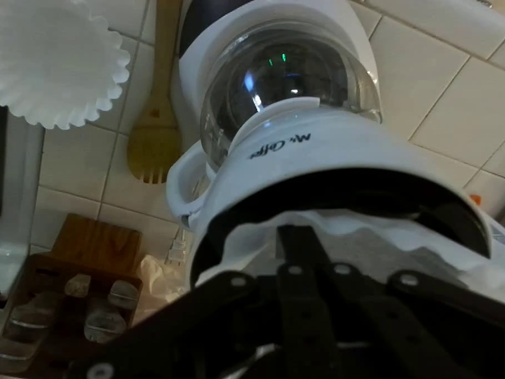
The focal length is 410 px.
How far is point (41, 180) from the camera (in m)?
0.537
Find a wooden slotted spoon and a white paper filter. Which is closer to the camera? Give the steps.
Wooden slotted spoon: pixel (155, 133), depth ≈ 48.8 cm
White paper filter: pixel (383, 245), depth ≈ 15.6 cm
Compare the depths: 15.6 < 48.8
Closer to the camera: white paper filter
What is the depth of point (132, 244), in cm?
55.6
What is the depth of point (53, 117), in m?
0.431
